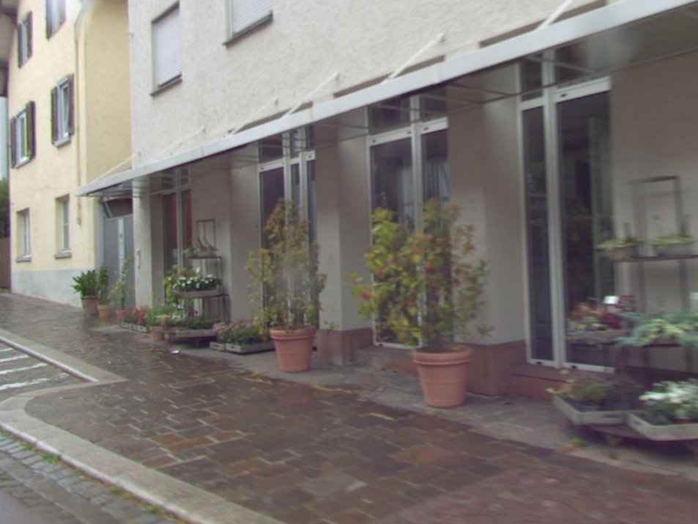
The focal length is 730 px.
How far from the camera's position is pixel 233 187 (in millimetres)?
10521

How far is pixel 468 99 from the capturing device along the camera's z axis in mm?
6589

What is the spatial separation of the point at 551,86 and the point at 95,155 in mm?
13319

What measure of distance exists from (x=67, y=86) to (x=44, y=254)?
15.5 ft

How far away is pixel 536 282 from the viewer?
6670mm

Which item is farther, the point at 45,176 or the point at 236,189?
the point at 45,176

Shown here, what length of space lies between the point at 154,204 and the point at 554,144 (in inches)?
362

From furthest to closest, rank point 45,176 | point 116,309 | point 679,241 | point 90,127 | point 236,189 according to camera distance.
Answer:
point 45,176 → point 90,127 → point 116,309 → point 236,189 → point 679,241

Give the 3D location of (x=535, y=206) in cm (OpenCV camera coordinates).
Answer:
(170, -49, 662)

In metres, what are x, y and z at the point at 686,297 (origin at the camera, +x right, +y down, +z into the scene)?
(2.34, 0.24, 5.02)

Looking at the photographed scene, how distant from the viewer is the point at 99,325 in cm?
1503

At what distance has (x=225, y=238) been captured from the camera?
10595 millimetres

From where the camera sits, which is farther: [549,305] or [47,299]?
[47,299]

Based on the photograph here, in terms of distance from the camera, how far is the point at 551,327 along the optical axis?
6.85 meters

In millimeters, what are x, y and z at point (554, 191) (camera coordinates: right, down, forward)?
(1797, -599, 6361)

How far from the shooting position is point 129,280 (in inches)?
557

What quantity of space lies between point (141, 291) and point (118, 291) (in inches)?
19.2

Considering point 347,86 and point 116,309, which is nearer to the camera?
point 347,86

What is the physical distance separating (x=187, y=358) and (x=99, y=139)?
8900 millimetres

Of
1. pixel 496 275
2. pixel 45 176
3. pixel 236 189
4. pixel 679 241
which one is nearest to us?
pixel 679 241

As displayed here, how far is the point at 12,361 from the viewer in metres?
10.8

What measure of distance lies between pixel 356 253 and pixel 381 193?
85 cm

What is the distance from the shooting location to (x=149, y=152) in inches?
538
